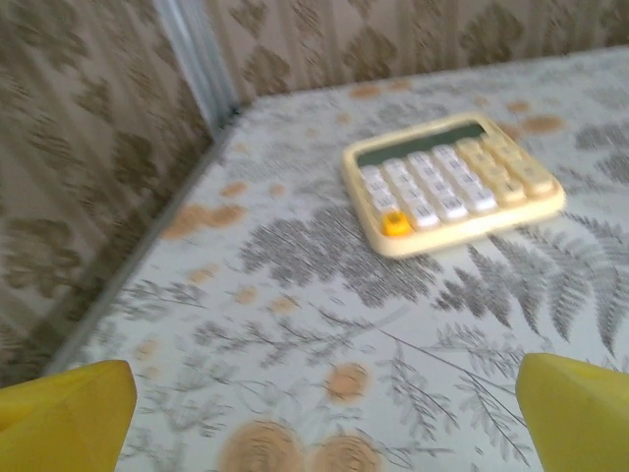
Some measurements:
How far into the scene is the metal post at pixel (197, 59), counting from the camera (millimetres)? approximately 495 millimetres
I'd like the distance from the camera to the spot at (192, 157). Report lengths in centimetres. approximately 51 centimetres
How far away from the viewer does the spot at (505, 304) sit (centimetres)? approximately 21 centimetres
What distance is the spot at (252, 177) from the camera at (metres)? approximately 0.36 metres
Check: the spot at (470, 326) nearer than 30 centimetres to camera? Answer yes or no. yes
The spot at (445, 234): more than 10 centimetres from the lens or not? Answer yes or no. yes
